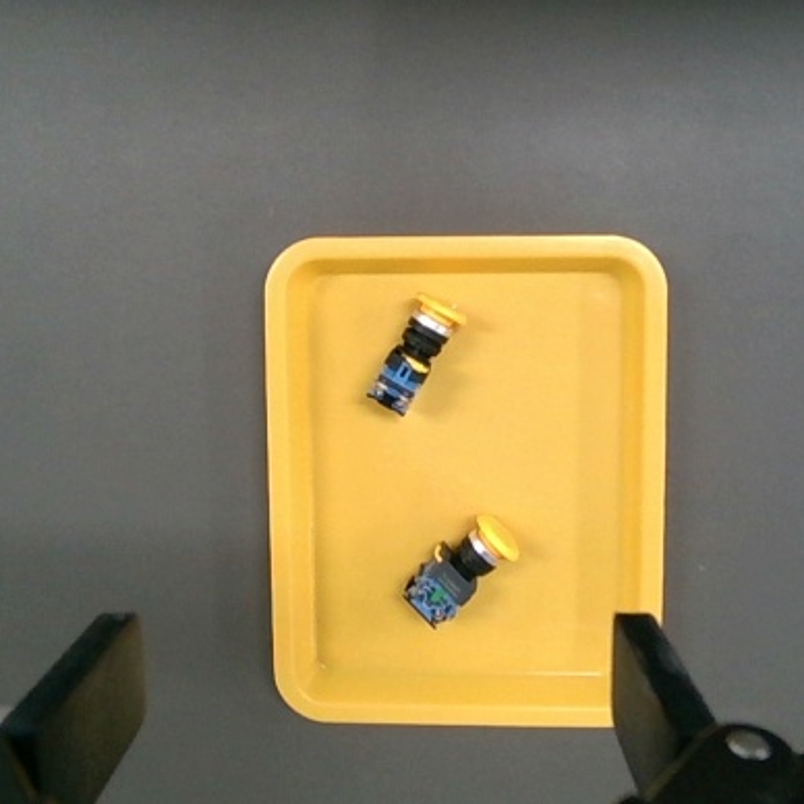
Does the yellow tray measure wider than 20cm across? yes
